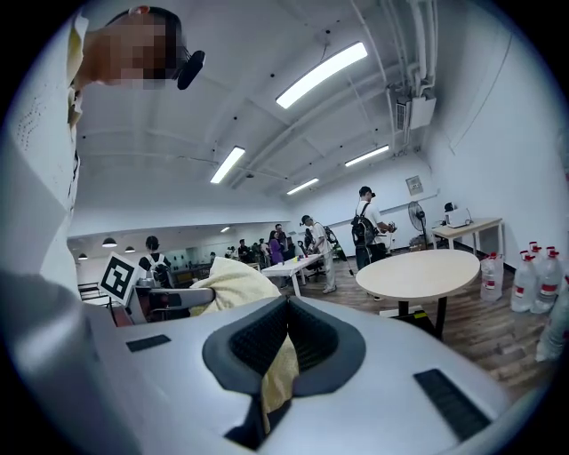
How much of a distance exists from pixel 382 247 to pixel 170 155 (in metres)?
4.341

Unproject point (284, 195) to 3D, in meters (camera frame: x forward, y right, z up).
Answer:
(6.611, -0.068, 1.736)

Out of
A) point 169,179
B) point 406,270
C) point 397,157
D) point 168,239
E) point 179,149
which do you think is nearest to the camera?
point 406,270

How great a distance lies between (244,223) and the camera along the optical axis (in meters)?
4.902

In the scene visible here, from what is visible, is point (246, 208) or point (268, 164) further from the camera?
point (246, 208)

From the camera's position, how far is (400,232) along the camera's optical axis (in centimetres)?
407.9

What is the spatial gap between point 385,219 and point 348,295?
3.626 m

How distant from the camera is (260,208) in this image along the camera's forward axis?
18.314 ft

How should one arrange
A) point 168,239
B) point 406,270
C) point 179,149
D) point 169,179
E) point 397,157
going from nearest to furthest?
point 406,270 < point 179,149 < point 169,179 < point 397,157 < point 168,239

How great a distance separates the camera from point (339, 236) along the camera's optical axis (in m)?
5.562

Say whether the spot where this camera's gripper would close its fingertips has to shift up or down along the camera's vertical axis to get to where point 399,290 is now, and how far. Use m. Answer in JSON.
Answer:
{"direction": "down", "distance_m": 0.346}

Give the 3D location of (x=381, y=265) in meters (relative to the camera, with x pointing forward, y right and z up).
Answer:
(1.298, 1.084, -0.408)

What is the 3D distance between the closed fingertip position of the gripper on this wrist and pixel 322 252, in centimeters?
293.4

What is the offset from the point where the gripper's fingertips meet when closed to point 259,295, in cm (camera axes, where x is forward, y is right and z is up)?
(12.0, -4.3, -6.8)

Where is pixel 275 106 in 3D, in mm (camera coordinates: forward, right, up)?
(2200, -234, 2589)

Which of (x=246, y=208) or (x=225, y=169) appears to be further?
(x=246, y=208)

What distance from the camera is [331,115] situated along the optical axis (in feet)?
7.952

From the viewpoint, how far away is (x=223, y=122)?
2.311m

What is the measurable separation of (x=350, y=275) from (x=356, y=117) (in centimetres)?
425.8

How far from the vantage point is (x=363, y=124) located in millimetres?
2840

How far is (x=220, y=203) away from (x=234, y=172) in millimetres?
1167

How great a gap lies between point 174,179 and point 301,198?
17.238 ft

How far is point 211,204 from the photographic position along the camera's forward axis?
403.6 cm

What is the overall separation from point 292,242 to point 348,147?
4925mm

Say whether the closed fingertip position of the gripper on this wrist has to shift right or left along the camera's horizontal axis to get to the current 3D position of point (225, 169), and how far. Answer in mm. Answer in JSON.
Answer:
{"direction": "left", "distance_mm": 1314}

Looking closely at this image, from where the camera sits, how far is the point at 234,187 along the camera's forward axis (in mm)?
4733

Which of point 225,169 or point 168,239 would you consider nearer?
point 225,169
